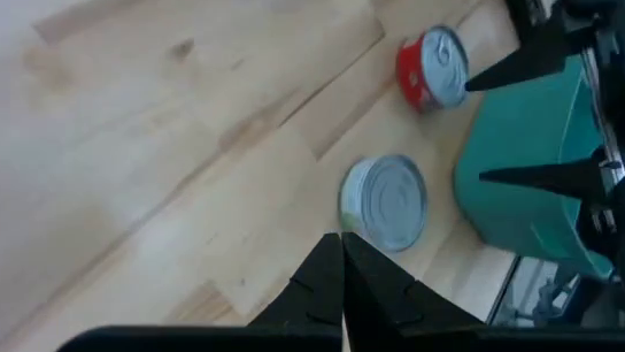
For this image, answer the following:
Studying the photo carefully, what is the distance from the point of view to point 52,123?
20.1 cm

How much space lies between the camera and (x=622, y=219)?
21.6cm

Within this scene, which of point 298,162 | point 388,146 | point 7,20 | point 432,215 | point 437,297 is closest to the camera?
point 437,297

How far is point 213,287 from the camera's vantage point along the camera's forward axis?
253 millimetres

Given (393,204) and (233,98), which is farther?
(393,204)

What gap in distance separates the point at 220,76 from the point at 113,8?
0.246ft

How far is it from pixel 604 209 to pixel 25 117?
0.338 m

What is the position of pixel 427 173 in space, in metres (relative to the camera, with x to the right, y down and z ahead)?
(0.126, -0.003, 0.408)

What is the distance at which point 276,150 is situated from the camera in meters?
0.290

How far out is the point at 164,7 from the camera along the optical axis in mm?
242

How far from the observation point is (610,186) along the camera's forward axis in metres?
0.229

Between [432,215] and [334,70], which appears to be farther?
[432,215]

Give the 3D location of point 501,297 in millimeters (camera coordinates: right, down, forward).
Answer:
(250, 161, 491)

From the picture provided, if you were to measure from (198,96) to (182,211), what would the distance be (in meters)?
0.078

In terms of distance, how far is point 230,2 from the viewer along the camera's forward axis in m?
0.271

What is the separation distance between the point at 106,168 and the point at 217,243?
8.6 centimetres

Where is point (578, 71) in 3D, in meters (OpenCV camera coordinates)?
(0.269, -0.105, 0.379)

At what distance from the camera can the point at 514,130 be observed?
39.7cm

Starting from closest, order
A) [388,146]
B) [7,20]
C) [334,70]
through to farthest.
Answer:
[7,20], [334,70], [388,146]

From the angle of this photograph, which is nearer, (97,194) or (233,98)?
(97,194)

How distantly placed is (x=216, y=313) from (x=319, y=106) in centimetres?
18.2

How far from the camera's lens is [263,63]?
0.941 feet

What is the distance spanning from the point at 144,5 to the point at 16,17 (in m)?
0.068
